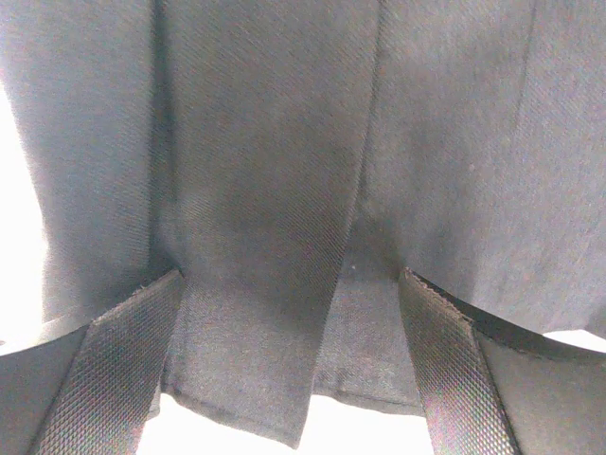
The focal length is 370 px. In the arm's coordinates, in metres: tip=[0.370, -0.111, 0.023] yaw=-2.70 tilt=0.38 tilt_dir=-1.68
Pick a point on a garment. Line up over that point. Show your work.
Garment: at (289, 152)
Where the gripper would land: (287, 272)
Offset right in the image ≈ 0.003 m
Offset up in the image ≈ 0.047 m
Image right, in the arm's axes = (cos(yaw), sin(yaw)) = (cos(-2.70), sin(-2.70)) = (-0.904, -0.427)
Image up, in the arm's axes = (-sin(yaw), cos(yaw)) = (0.427, -0.904)
Move = offset right · image right + offset up · image up = 0.003 · (-0.904, -0.427) + 0.047 · (0.427, -0.904) = (0.017, -0.044) m
New position = tip + move = (0.370, -0.111) + (0.017, -0.044) = (0.387, -0.155) m
Length of the move = √(0.017² + (-0.044)²) = 0.047 m
Lined up already (within 0.02 m)? 0.047 ≥ 0.02, so no
